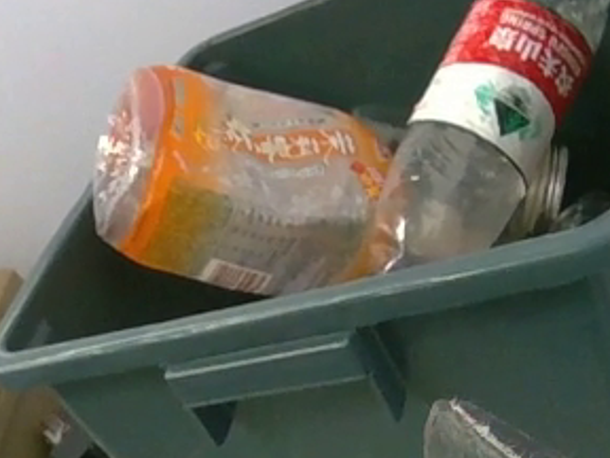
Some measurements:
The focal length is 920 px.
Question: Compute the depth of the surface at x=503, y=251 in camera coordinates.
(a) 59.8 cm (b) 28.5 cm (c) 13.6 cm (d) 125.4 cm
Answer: b

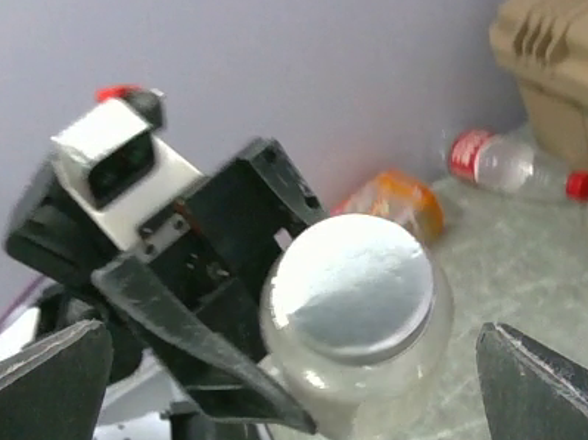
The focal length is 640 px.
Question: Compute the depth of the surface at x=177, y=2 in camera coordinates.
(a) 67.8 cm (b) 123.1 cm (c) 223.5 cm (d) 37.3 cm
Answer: a

